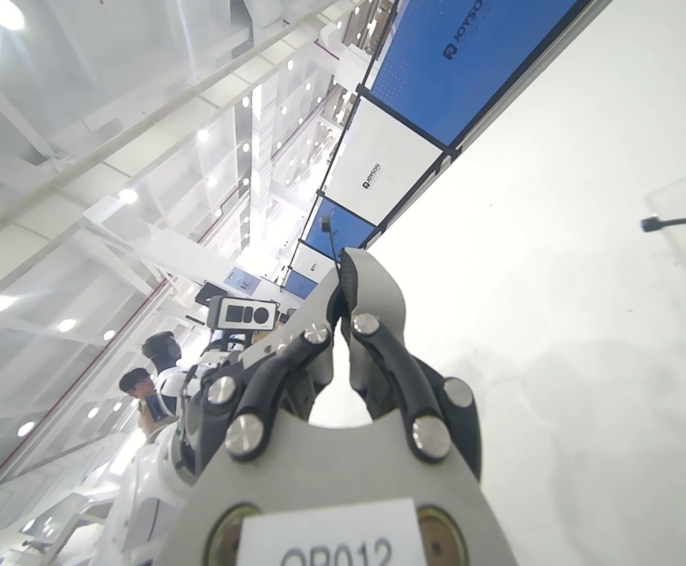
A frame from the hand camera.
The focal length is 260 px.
1. Let me check the distance from point x=288, y=224 to point x=516, y=332. In m, please. Number only.
8.21
2. Let me check the distance from point x=404, y=145 to point x=370, y=171. In m, please. Number only.
0.48
3. Let me check the distance from point x=67, y=262 to point x=90, y=274. In m, please. Number only.
0.66
4. Which of point x=516, y=332 and point x=265, y=232 is at the front, depth-wise?
point x=516, y=332
